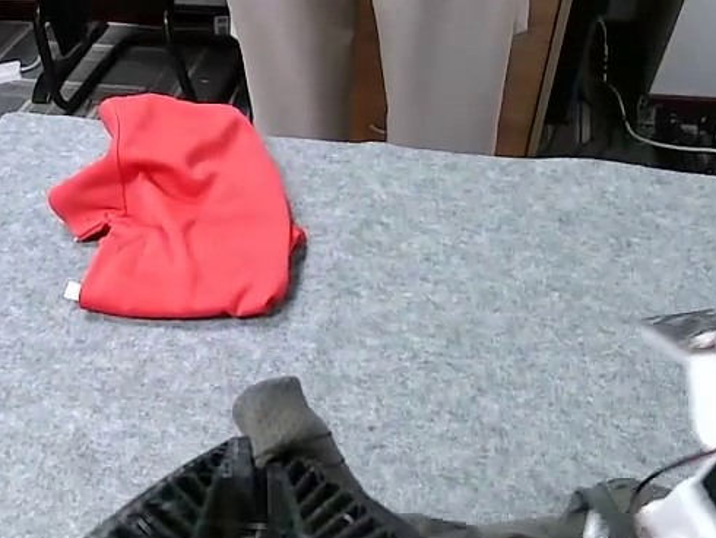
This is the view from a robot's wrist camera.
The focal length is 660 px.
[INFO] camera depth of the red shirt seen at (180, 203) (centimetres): 60.7
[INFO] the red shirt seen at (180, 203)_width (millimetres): 227
